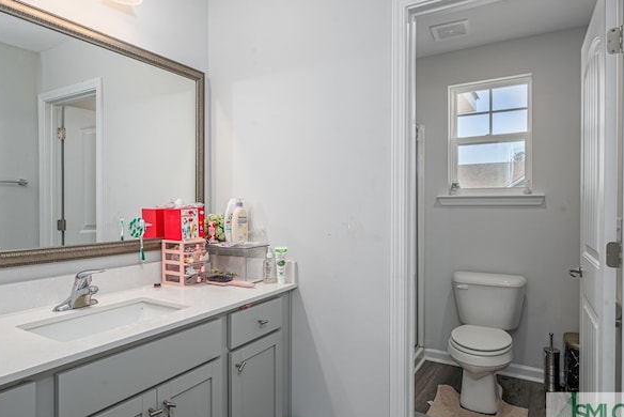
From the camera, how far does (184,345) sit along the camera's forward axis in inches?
51.3

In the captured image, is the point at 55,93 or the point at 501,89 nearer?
the point at 55,93

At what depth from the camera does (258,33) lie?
1998mm

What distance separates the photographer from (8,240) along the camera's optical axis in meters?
1.35

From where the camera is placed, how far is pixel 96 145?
1641 millimetres

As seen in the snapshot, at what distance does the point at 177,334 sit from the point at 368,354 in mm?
844

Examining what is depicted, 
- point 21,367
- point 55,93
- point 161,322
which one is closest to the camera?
point 21,367

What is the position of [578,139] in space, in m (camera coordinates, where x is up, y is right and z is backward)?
(0.46, 1.78, -2.52)

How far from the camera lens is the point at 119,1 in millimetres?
1646

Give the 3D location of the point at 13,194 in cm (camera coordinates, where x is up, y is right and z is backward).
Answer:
(5, -109, -139)

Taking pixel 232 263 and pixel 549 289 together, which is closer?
pixel 232 263

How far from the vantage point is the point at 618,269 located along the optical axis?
52.5 inches

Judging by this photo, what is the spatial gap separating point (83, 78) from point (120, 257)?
30.7 inches

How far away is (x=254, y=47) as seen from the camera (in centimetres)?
201

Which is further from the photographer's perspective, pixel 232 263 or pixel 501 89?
pixel 501 89

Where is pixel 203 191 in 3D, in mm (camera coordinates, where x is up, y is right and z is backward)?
(92, -603, -2111)

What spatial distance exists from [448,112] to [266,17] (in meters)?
1.70

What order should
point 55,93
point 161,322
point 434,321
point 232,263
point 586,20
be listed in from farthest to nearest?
point 434,321 > point 586,20 > point 232,263 > point 55,93 > point 161,322

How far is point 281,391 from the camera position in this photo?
1762mm

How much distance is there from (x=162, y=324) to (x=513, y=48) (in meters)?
2.89

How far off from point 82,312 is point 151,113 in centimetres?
98

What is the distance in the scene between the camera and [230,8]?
2.09 meters

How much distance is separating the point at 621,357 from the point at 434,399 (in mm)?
1383
